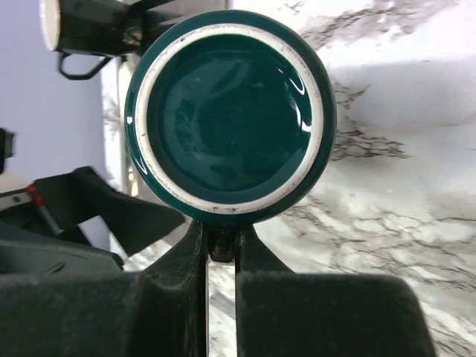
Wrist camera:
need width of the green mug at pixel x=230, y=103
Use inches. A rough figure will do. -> 3
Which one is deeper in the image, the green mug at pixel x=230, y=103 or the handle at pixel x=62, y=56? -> handle
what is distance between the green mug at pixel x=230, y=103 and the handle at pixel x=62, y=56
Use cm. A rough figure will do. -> 40
